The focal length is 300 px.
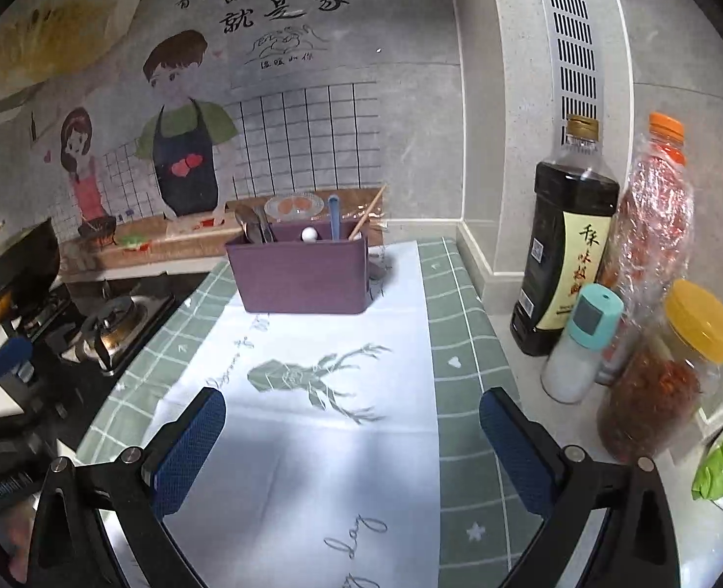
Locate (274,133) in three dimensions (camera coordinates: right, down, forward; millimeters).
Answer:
(-153, -289, 472)

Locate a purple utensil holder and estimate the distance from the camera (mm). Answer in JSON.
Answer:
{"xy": [302, 278], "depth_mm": 381}

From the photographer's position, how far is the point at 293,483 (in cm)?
21.3

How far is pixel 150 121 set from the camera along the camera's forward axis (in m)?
0.448

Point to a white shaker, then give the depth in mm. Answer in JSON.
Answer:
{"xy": [582, 344], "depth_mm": 218}

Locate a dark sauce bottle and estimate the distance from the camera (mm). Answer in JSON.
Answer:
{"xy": [562, 233], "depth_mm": 233}

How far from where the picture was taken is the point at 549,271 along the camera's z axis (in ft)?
0.855

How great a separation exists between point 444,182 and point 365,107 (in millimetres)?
190

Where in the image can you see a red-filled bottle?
(653,204)

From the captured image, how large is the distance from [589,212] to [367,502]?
1.042ft

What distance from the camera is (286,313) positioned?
41.6 cm

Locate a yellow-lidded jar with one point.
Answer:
(668, 376)

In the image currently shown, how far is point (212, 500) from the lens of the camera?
0.193m

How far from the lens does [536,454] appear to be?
64 millimetres

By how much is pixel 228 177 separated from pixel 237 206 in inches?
2.54

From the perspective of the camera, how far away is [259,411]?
0.279 meters

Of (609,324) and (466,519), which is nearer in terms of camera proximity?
(466,519)

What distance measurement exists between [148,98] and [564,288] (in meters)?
0.786

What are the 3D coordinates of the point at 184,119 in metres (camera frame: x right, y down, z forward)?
(-0.349, -0.352, 0.450)

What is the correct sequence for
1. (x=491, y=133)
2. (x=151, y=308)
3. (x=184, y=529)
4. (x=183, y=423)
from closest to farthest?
1. (x=183, y=423)
2. (x=184, y=529)
3. (x=491, y=133)
4. (x=151, y=308)

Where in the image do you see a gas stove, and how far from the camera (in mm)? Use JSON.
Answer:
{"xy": [109, 327], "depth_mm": 361}

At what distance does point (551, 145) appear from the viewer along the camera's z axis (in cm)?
26.9
